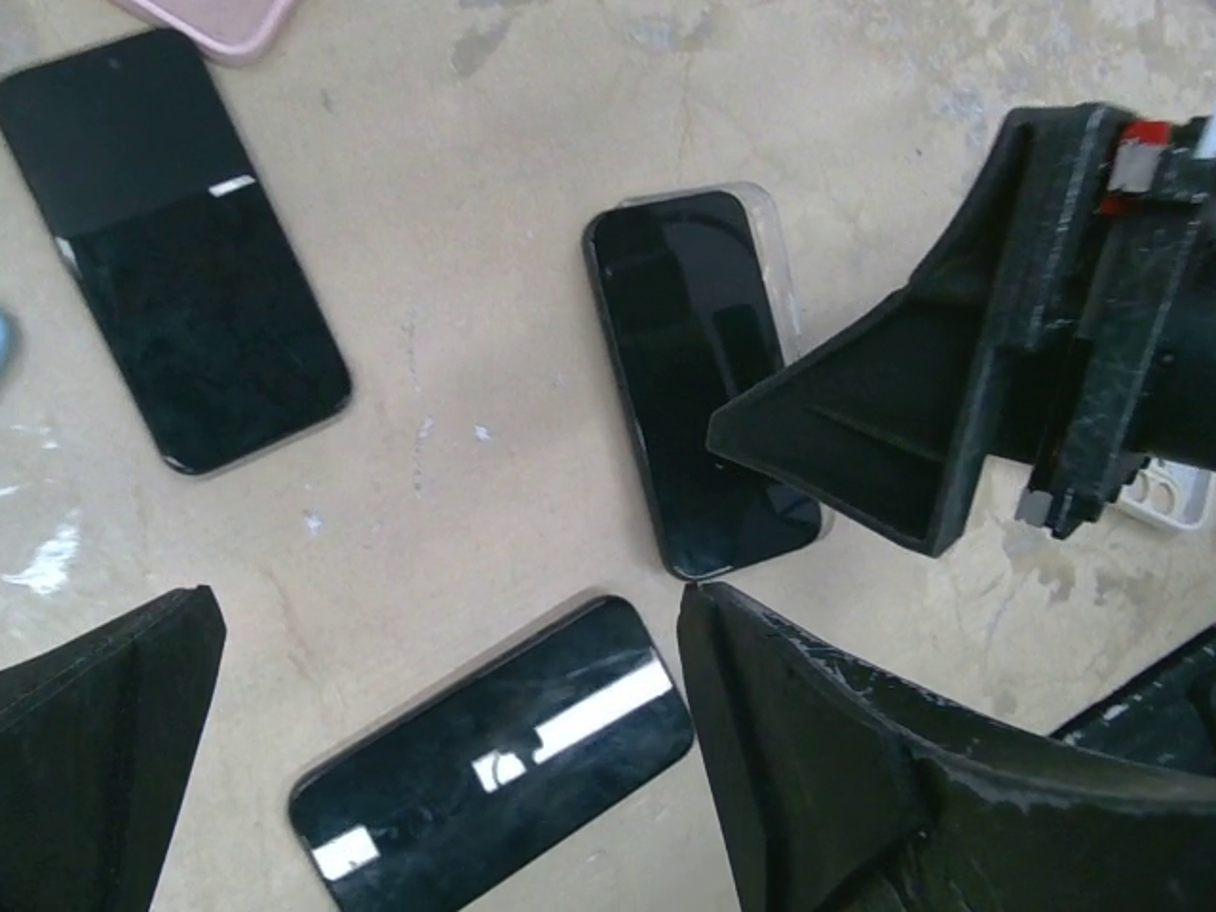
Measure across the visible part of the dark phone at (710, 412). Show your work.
True span ≈ 14.6 cm
Opposite edges: (658, 202), (749, 565)
Span in pixels = √((749 − 658)² + (565 − 202)²) = 374 px
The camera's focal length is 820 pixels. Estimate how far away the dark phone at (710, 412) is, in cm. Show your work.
Distance = focal length × true span ÷ span in pixels = 820 × 14.6 ÷ 374 = 32.0 cm
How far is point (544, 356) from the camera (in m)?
0.319
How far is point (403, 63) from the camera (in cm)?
31.1
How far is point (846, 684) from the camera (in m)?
0.093
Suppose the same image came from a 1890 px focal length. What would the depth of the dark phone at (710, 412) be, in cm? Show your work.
Distance = focal length × true span ÷ span in pixels = 1890 × 14.6 ÷ 374 = 73.8 cm
